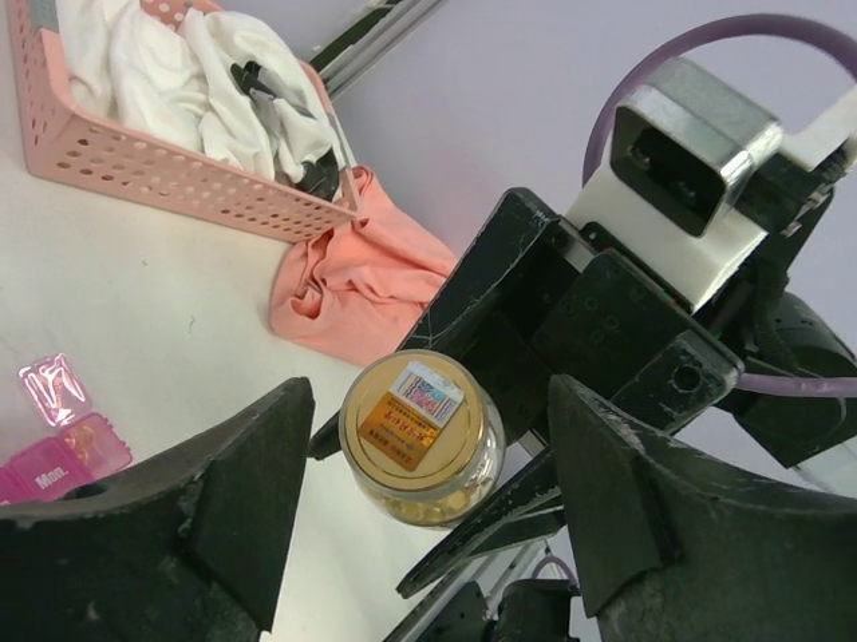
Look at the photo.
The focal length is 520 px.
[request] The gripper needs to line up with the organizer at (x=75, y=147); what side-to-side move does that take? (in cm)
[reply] left by 24.4
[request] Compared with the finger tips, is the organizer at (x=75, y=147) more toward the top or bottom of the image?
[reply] top
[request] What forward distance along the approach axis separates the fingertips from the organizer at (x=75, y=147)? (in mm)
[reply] 239
